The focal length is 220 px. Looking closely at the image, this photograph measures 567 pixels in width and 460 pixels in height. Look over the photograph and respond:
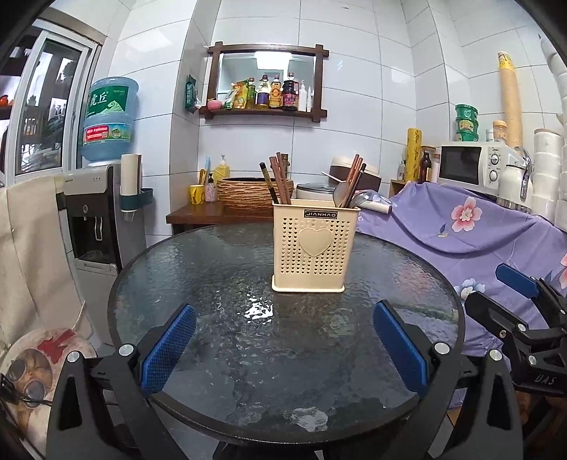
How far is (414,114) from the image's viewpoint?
4.093 feet

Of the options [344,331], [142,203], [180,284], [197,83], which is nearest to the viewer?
[344,331]

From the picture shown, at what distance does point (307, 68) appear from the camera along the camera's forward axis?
1158mm

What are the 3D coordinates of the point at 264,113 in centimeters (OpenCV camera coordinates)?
(-11.2, -70.0, 118.8)

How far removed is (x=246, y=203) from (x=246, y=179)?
12.92 inches

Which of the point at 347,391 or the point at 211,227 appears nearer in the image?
the point at 347,391

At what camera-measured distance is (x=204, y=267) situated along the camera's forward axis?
0.46 meters

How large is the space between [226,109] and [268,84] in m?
0.30

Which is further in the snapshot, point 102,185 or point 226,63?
point 226,63

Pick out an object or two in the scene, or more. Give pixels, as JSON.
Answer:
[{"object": "metal spoon", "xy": [359, 197]}]

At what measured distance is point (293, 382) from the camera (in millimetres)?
198

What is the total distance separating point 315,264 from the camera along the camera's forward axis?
0.37 m

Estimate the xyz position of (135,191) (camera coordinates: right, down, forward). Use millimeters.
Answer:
(-594, -161, 739)

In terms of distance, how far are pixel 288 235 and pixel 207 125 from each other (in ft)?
3.97

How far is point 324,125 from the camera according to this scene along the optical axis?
1270 mm

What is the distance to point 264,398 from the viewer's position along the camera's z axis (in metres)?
0.17

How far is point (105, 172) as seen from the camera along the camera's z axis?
2.030 ft

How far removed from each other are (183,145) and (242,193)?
0.47 metres
